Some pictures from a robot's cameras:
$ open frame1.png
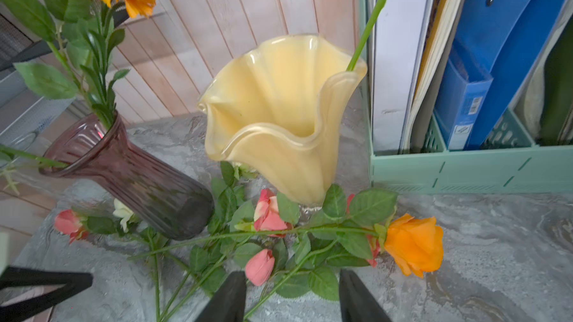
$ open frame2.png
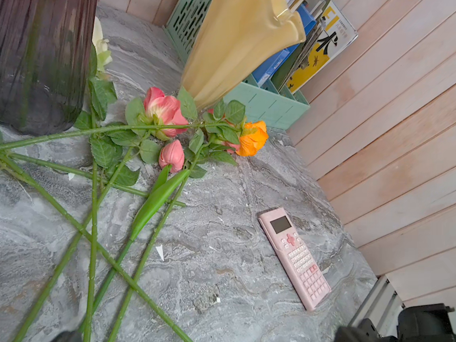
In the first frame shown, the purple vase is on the left.
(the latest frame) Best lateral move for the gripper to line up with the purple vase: left.
